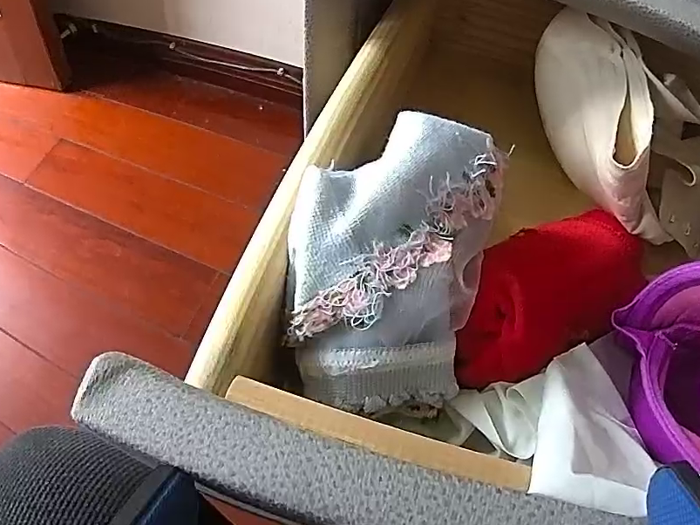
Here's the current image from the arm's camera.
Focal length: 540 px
Q: How wide does the hand have to open to take the red cloth?
A: 1.9 inches
Q: What depth does the camera see the red cloth at?
A: 7.6 inches
Q: What's the camera depth reading for the pulled-out wooden drawer?
A: 12.7 inches
